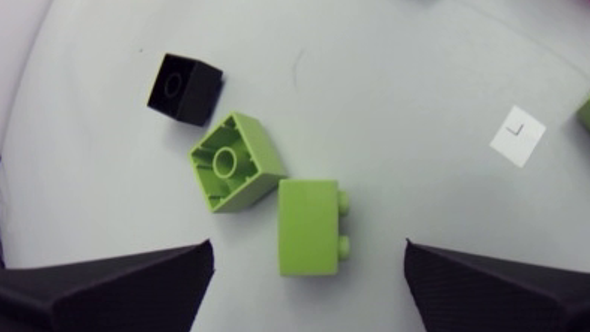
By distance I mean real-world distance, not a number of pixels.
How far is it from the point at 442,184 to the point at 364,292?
5.2 cm

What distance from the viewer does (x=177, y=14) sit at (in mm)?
208

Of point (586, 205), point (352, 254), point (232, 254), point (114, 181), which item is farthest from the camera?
point (114, 181)

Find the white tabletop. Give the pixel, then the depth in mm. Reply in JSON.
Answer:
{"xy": [442, 56], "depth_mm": 119}

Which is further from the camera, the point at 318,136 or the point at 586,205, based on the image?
the point at 318,136

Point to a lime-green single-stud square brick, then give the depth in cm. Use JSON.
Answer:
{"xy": [240, 162], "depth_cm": 14.0}

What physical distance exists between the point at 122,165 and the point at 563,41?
0.264 meters

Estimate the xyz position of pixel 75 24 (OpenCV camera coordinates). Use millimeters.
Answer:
(-272, -173, 329)

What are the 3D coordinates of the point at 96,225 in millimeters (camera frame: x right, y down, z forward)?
(-159, 47, 236)

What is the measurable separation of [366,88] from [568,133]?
0.083 m

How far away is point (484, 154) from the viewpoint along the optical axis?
0.109 meters

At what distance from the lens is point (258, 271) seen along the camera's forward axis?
0.152 meters

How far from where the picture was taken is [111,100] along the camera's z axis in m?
0.241

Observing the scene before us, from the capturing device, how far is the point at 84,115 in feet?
0.879

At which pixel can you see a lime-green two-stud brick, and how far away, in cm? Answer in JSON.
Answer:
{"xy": [310, 225], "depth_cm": 10.7}

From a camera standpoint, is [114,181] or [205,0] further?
[114,181]

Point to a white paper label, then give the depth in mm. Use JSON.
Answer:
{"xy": [520, 132], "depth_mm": 102}

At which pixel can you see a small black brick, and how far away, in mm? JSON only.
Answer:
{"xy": [184, 87], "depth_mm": 163}

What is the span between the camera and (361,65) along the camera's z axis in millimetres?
137

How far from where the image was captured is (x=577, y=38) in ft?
0.296

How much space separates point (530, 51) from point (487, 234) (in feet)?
0.234

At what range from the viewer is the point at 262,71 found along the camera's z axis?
0.163m
